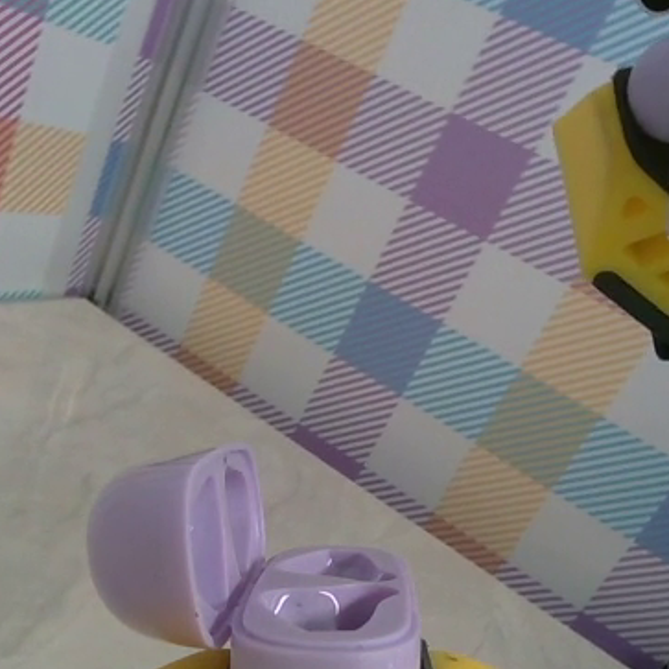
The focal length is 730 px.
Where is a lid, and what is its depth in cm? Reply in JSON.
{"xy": [176, 528], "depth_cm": 7.7}
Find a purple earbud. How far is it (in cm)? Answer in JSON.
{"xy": [668, 80], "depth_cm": 10.7}
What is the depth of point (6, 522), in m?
0.450
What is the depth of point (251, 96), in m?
0.760
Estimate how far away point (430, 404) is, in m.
0.743
